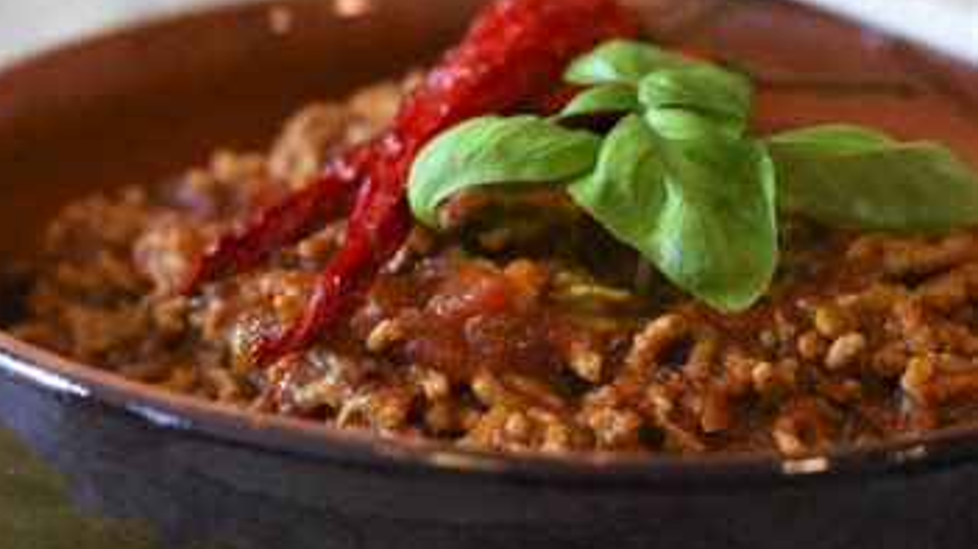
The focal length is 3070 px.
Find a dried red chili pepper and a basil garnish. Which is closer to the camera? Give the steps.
Dried red chili pepper: at (427, 110), depth ≈ 40.6 cm
Basil garnish: at (689, 204), depth ≈ 36.3 cm
Comparison: 36.3 < 40.6
Answer: basil garnish
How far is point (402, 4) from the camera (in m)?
0.492
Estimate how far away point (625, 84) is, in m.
0.391
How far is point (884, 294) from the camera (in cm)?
37.5
